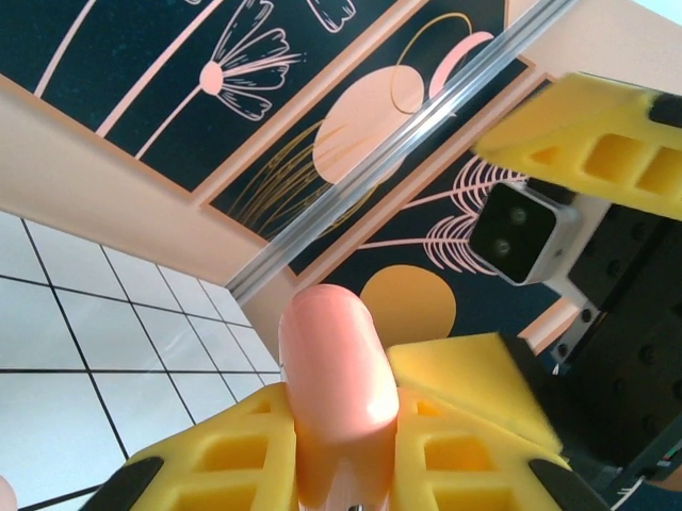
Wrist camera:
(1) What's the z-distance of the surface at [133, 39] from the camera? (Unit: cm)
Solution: roughly 41.4 centimetres
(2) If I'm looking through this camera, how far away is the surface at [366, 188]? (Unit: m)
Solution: roughly 0.847 metres
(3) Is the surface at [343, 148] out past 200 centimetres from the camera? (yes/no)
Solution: no
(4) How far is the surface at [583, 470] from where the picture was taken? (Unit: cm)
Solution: roughly 13.8 centimetres
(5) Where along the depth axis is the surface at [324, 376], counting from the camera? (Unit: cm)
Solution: roughly 7.5 centimetres
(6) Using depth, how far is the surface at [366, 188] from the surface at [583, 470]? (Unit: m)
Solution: roughly 0.739 metres
